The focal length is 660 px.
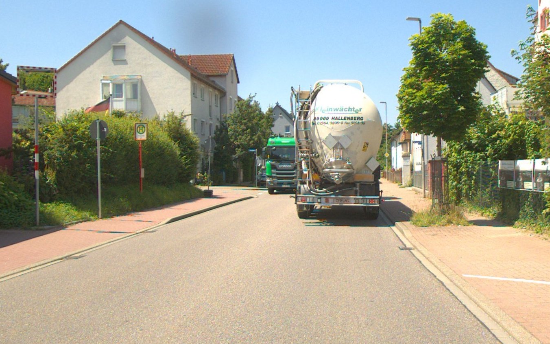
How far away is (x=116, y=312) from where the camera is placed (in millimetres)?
7331

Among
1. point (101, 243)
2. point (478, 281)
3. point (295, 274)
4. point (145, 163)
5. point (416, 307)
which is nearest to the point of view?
point (416, 307)

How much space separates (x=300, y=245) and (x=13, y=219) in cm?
774

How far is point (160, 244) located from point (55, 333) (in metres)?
7.91

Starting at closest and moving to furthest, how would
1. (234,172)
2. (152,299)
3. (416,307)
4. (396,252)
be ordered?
(416,307), (152,299), (396,252), (234,172)

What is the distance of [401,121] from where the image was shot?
56.3 feet

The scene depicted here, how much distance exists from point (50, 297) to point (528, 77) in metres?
8.79

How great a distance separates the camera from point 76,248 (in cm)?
1383

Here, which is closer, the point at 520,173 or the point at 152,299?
the point at 152,299

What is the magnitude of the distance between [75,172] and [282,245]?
9.43 metres

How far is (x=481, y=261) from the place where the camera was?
1059cm

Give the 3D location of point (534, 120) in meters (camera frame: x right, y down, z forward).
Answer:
(6.27, -1.19, 15.46)

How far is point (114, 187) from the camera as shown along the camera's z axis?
22838mm

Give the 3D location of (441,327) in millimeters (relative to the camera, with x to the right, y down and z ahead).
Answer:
(1649, 1466, 6398)

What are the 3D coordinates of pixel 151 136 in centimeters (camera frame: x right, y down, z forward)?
(-518, -143, 2808)

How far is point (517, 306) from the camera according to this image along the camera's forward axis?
7.10m

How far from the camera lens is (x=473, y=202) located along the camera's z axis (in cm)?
2111

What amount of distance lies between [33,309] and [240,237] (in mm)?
7619

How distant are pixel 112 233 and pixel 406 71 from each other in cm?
854

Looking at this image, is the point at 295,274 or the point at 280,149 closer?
the point at 295,274

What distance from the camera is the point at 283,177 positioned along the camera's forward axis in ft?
132

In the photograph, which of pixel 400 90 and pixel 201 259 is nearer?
pixel 201 259

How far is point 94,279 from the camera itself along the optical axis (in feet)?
32.3
